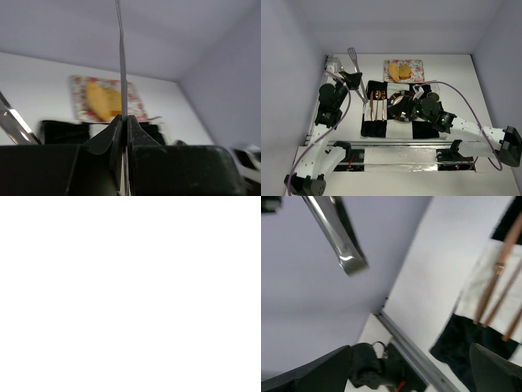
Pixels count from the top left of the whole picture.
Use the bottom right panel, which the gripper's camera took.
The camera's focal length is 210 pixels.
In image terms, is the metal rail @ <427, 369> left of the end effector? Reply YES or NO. NO.
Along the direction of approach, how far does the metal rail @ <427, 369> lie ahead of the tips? ~13.3 cm.
